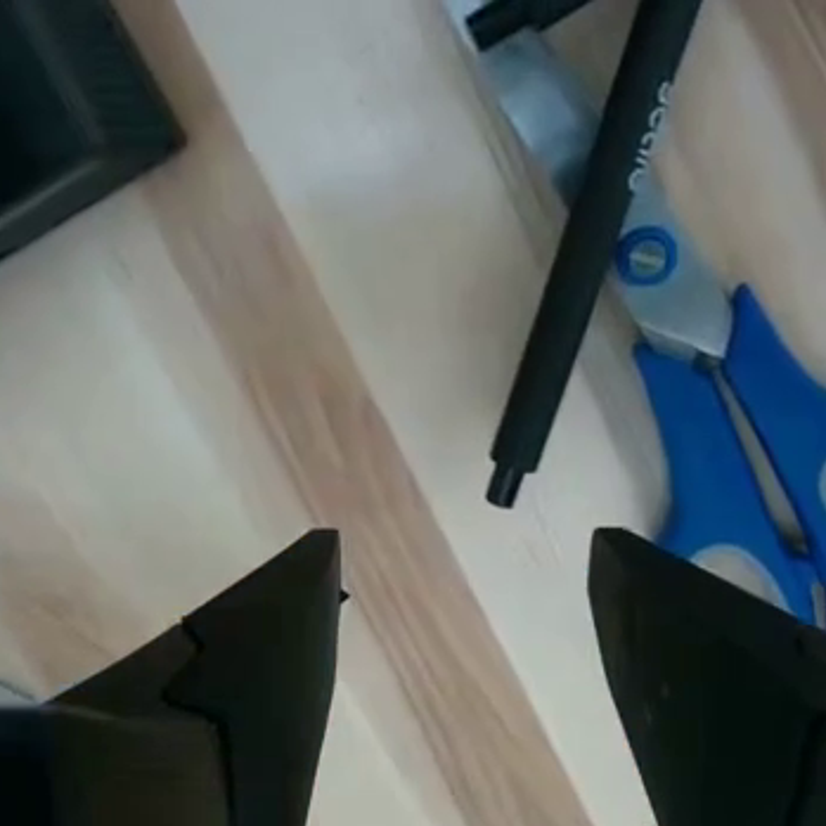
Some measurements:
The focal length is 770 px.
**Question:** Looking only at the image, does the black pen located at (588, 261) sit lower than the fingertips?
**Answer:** no

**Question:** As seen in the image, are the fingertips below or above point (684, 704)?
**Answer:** above

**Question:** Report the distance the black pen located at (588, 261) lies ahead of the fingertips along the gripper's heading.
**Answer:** 1.7 inches

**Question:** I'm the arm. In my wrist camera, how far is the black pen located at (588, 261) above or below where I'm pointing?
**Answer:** 1.5 inches up

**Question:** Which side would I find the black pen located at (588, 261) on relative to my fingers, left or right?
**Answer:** right

